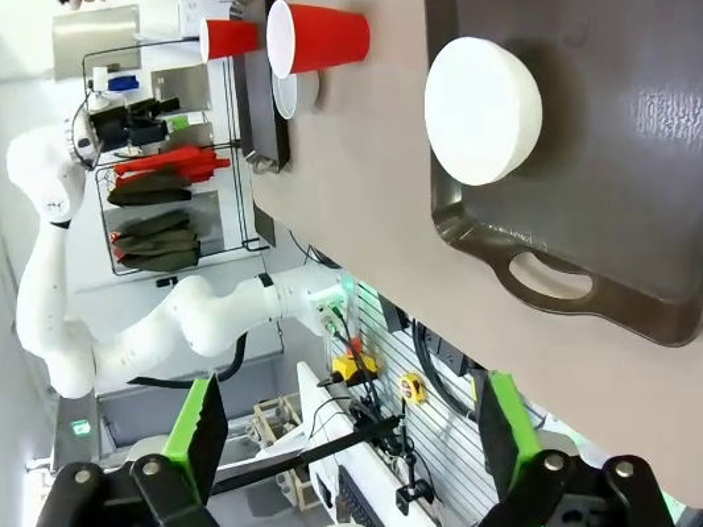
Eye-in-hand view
[INFO] distance camera to pixel x=185, y=199: 4.1m.
[INFO] pixel x=330, y=488 depth: 1.5m.
[INFO] far object pixel x=219, y=154 vs pixel x=460, y=316: Pixel x=219, y=154.
[INFO] pixel x=220, y=179 camera distance: 4.4m.
[INFO] farthest of pixel x=542, y=324 and pixel x=187, y=430: Pixel x=542, y=324.
[INFO] pixel x=330, y=488 to pixel x=187, y=430 straight line: 1.5m.
